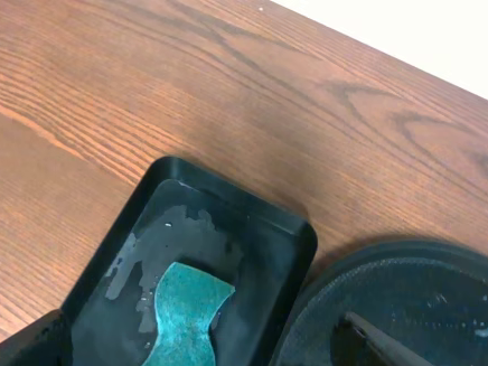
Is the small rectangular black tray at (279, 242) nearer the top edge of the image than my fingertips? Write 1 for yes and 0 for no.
1
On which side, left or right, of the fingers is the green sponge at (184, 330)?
left
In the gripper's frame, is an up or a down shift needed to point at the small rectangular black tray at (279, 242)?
down
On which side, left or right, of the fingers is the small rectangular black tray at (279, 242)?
right
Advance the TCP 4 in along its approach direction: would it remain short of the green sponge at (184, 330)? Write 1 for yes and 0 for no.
1
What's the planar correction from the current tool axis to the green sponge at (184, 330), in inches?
0.7 in to the left, 7.1 in down
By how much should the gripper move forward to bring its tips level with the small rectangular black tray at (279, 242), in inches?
roughly 10.4 in
